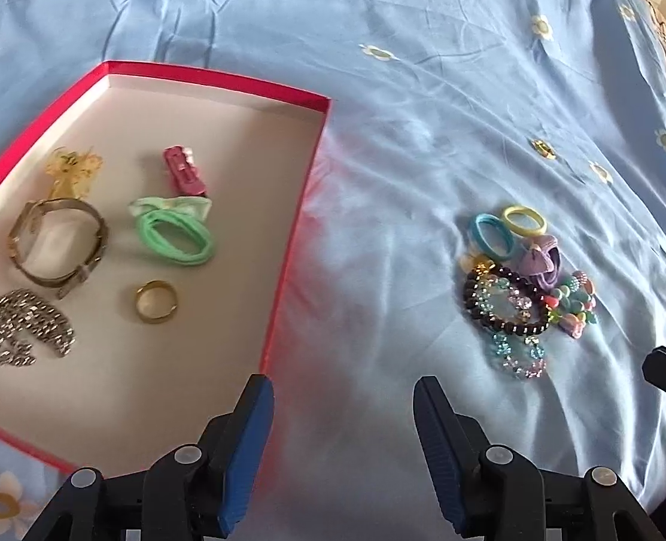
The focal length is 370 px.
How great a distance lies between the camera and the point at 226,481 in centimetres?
6.9

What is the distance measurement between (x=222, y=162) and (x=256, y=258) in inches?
3.32

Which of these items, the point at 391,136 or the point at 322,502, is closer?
the point at 322,502

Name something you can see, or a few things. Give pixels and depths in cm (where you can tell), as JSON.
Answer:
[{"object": "silver chain", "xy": [24, 327]}, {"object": "green hair tie", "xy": [175, 236]}, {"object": "gold ring", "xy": [157, 301]}, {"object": "red box", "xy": [217, 77], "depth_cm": 26.1}, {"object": "watch", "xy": [58, 245], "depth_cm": 17.3}]

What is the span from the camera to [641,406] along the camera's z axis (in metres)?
0.182

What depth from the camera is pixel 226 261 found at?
195 millimetres

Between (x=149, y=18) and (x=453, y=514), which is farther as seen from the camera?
(x=149, y=18)

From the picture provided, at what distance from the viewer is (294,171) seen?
248 millimetres

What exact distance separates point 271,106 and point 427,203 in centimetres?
14.7

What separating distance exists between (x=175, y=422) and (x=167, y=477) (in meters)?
0.086

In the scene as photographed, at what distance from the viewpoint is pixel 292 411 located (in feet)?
0.507

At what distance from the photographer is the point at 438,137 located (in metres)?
0.313

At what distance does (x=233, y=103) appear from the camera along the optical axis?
27.7cm

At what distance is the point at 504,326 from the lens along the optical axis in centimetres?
20.2

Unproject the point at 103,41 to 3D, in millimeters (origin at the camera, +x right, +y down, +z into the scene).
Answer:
(-275, -278, 314)

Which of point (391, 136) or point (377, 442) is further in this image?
point (391, 136)

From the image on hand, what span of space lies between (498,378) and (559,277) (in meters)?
0.115

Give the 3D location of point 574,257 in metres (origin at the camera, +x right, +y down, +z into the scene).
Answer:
(0.205, -0.014, 0.265)
